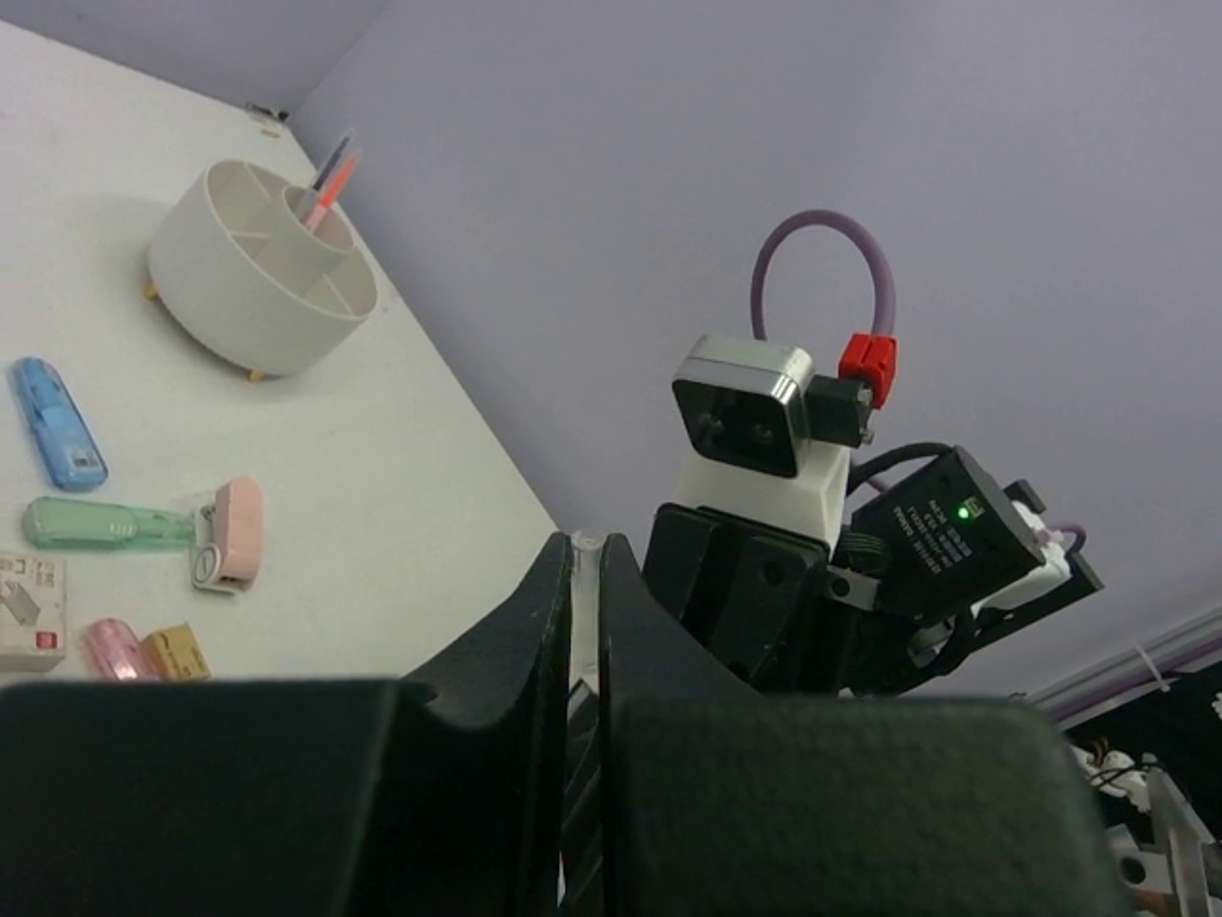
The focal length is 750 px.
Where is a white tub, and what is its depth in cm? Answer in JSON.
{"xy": [249, 287], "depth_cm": 49.9}
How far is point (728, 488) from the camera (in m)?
0.260
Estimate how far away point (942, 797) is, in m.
0.032
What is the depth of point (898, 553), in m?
0.289
